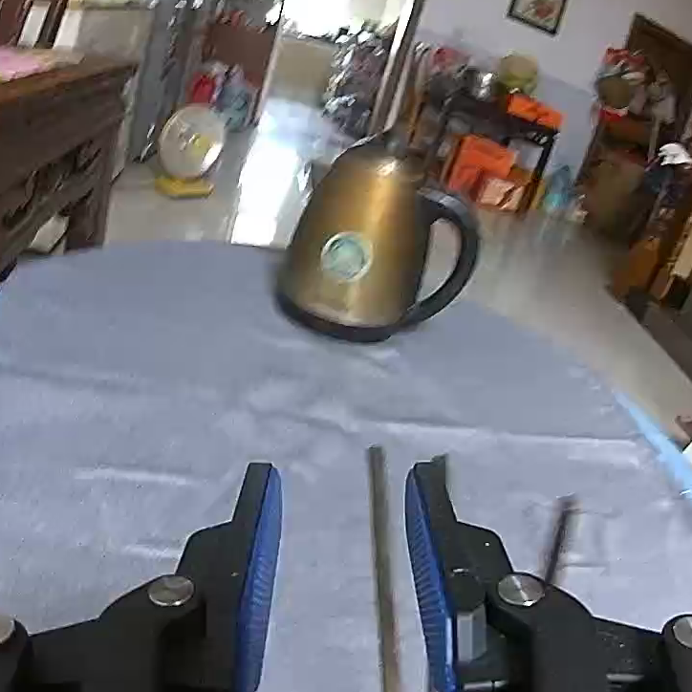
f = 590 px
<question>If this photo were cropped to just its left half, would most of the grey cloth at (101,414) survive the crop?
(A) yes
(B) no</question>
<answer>(A)</answer>
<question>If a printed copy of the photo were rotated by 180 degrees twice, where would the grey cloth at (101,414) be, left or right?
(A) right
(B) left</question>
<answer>(B)</answer>
